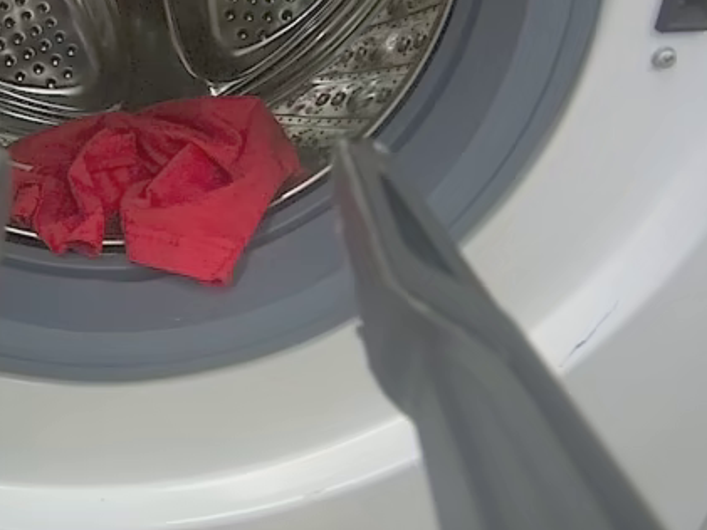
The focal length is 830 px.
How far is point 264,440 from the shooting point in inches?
16.71

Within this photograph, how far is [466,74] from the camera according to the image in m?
0.358

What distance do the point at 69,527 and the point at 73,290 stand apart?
0.378ft

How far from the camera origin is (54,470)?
40.2 centimetres

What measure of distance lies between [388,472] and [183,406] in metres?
0.104

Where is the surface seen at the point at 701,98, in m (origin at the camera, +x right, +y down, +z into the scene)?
(0.137, -0.068, 0.355)

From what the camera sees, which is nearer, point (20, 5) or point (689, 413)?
point (689, 413)

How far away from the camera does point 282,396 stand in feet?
1.348

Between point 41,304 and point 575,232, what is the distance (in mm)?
238

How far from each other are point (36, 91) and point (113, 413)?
390mm

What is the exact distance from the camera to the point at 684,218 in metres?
0.379

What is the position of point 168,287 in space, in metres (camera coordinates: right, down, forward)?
(-0.088, 0.012, 0.393)

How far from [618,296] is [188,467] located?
215 millimetres

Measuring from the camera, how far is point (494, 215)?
37.3 centimetres

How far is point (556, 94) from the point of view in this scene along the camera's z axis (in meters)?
0.337

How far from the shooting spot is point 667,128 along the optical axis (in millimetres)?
363

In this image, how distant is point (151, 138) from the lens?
47.1cm

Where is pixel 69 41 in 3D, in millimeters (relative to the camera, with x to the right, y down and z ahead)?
(-237, -186, 655)

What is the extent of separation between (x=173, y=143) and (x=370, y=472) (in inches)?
7.99
